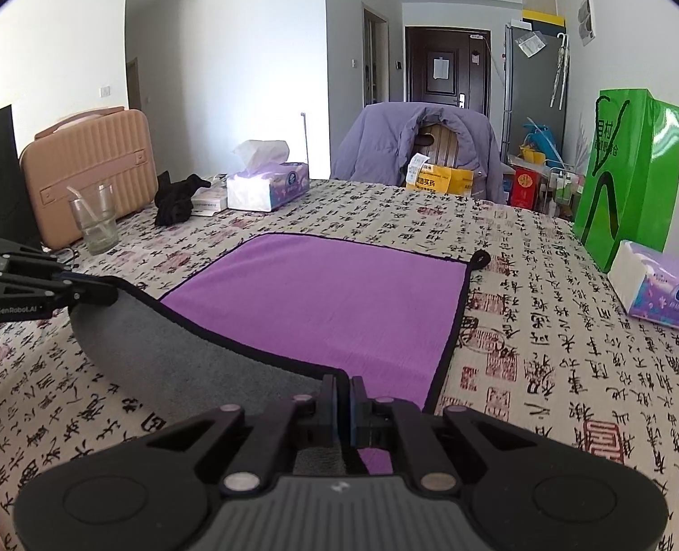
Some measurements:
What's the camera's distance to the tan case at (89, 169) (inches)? 20.1 inches
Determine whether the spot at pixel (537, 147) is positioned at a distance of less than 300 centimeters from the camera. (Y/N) Y
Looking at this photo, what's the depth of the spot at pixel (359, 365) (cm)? 24.1 centimeters
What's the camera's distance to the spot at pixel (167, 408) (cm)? 17.4 centimeters
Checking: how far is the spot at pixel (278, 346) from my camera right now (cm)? 26.1 centimeters
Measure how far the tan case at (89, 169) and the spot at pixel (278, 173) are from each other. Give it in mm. 400 millimeters
